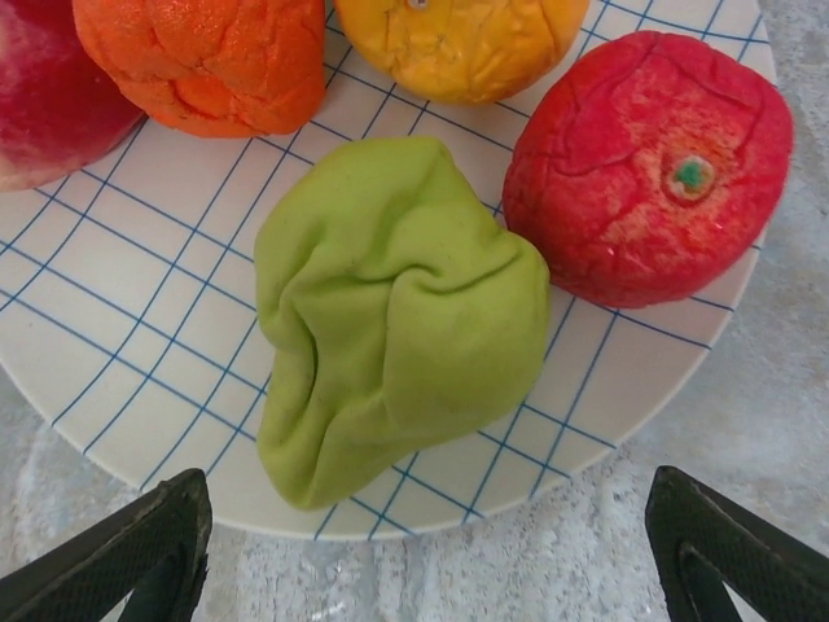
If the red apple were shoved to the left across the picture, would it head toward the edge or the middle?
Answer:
the middle
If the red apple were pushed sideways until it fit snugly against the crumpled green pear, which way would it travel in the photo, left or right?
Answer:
left
